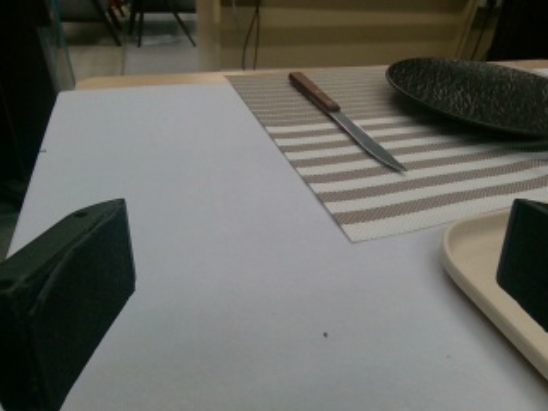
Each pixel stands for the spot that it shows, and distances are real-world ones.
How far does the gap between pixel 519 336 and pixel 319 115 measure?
0.25 metres

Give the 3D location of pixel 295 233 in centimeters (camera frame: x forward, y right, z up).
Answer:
(21.5, 1.2, -1.6)

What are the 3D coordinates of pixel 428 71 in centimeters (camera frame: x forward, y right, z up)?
(43.3, 18.2, 15.8)

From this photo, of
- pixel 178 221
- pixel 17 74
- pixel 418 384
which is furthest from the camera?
pixel 17 74

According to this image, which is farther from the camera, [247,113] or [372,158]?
[247,113]

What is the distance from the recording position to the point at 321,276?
0.624 feet

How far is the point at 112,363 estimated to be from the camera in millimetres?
149

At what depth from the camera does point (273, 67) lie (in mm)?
1555

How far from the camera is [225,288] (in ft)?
0.60

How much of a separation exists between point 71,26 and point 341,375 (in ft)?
12.75

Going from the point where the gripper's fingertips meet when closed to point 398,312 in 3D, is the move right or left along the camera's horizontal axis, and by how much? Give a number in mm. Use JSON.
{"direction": "right", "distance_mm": 48}

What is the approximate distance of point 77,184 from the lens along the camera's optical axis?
9.60 inches

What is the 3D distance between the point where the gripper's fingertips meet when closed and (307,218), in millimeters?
116

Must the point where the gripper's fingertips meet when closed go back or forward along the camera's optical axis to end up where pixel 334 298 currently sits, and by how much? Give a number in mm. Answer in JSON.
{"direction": "forward", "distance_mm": 68}

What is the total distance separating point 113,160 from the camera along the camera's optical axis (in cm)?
26.9

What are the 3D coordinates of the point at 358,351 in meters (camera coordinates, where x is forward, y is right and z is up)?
(0.158, 0.036, -0.062)

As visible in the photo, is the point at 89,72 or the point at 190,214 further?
the point at 89,72

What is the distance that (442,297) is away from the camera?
183 millimetres

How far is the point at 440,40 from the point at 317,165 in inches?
72.38

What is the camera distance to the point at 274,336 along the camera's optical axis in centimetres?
16.2

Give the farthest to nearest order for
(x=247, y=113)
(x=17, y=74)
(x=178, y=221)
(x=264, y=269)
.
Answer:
1. (x=17, y=74)
2. (x=247, y=113)
3. (x=178, y=221)
4. (x=264, y=269)

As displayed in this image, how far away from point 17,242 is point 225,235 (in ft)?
0.37

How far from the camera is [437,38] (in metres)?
1.75

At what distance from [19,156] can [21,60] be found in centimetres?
29.4

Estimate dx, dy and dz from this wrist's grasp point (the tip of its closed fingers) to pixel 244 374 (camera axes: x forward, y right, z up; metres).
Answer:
(0.036, -0.022, -0.065)

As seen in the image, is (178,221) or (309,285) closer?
(309,285)

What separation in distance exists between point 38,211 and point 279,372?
17.2 cm
